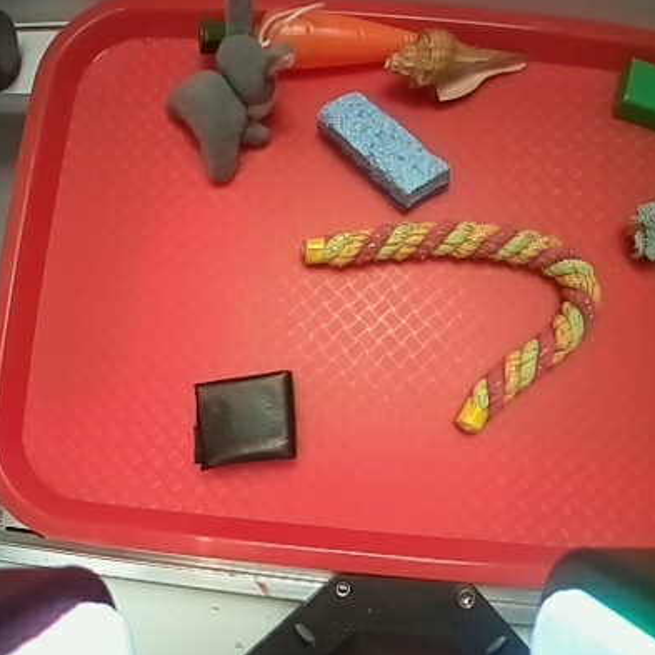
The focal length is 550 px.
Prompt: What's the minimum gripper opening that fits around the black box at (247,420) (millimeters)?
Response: 48 millimeters.

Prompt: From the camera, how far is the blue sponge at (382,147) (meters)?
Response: 0.282 meters.

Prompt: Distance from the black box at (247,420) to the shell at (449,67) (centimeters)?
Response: 21.4 centimeters.

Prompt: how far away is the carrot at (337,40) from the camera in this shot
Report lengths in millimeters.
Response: 289 millimeters.

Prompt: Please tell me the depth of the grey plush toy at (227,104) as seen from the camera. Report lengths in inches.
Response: 10.7 inches.

